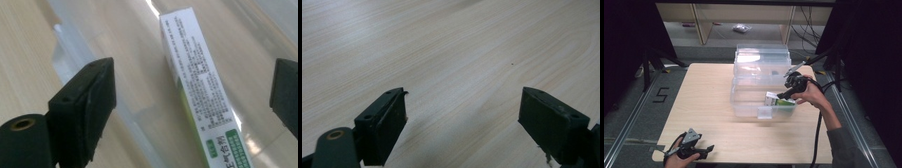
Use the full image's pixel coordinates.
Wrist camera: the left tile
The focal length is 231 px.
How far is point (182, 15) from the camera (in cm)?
17.9
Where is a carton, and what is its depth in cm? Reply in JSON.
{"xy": [206, 108], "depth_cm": 15.7}
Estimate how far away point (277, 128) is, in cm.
24.8
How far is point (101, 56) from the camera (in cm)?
27.2
